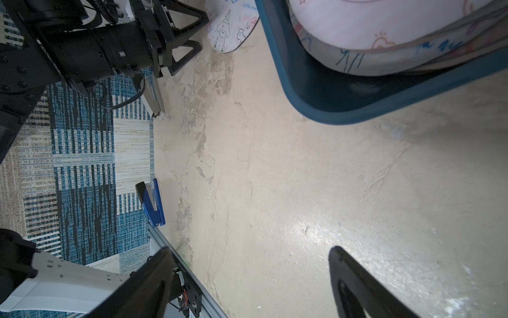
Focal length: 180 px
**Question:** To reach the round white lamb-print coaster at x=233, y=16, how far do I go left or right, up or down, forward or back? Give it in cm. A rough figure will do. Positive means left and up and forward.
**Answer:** (3, 15, 30)

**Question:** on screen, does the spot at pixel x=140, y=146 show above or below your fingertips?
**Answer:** above

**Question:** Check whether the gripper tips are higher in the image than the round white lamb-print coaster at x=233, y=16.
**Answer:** no

